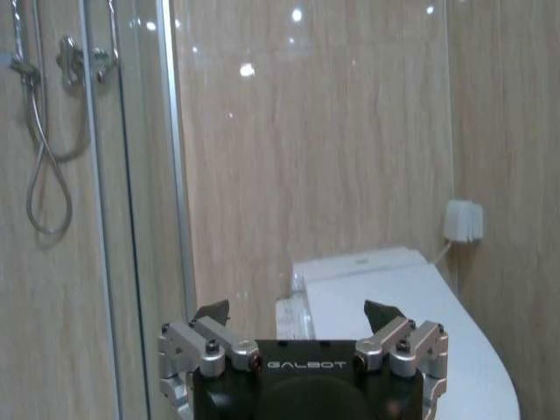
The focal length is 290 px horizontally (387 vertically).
Seen from the camera, which is farther off, the spot at column 39, row 139 or the spot at column 336, row 266? Return JSON. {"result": "spot at column 39, row 139"}
Tell me how far it is between the spot at column 52, row 297 and the spot at column 336, row 266. Give it in mm. Return JSON. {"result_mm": 1058}
Is the spot at column 52, row 297 more distant from the camera than 460 mm? Return JSON. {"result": true}
